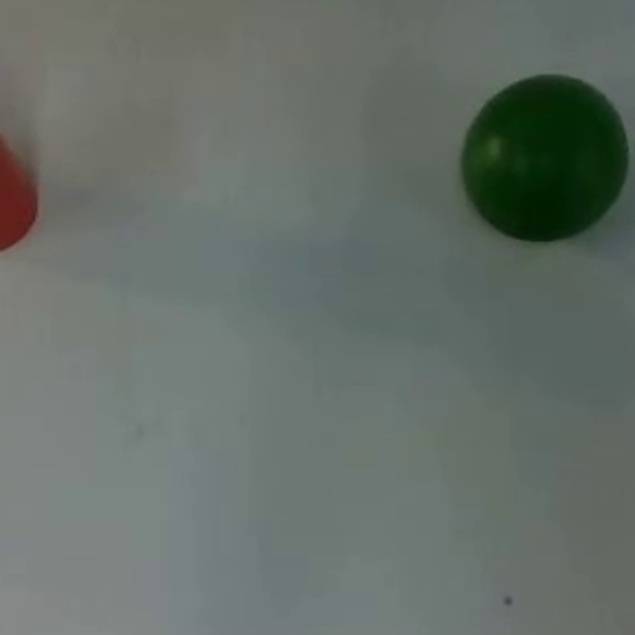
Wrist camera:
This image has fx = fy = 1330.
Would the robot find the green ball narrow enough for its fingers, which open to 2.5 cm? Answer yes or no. no
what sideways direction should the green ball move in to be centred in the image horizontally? left
